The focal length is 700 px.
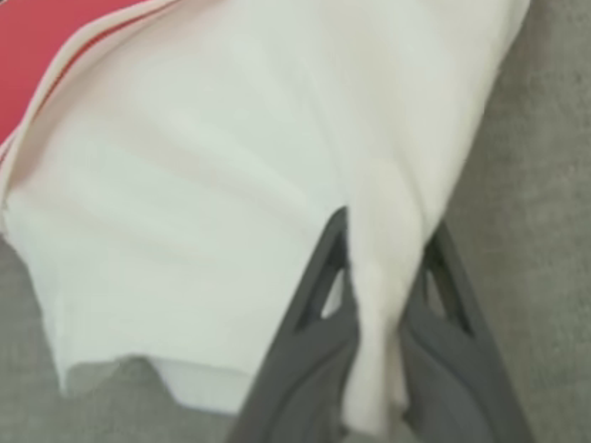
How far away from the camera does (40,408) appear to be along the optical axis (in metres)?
0.172

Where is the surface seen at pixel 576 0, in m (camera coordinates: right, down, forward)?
(0.063, -0.050, 0.149)

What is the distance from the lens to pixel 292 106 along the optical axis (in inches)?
5.34

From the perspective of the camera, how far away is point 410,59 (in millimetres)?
124

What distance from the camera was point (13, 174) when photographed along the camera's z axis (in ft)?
0.558

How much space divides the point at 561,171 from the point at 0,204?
0.124 metres

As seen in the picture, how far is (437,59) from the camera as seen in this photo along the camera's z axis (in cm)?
12.3

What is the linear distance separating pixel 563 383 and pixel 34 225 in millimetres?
114

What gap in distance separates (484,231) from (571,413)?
3.7 cm

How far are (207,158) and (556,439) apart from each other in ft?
0.276

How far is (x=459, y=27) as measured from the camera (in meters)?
0.128

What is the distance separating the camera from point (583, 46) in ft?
0.472

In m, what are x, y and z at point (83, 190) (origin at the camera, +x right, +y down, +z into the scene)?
(-0.046, -0.007, 0.160)

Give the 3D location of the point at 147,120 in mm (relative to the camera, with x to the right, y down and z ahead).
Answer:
(-32, -22, 158)

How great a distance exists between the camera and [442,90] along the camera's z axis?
0.119 meters

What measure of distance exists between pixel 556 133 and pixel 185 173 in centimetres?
7.7

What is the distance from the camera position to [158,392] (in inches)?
6.26
